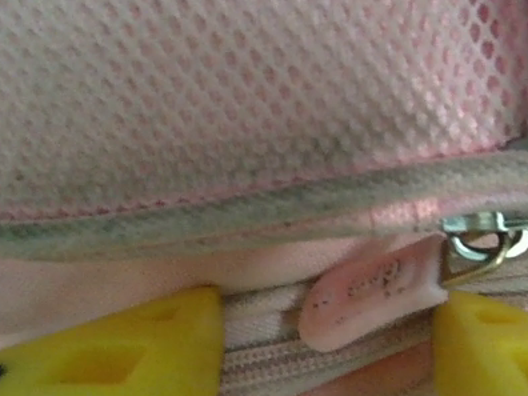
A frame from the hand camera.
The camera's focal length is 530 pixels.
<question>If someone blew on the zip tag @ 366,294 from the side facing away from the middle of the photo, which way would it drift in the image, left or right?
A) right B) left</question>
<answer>B) left</answer>
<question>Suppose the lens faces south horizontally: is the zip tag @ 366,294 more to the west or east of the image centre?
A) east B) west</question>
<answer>B) west</answer>
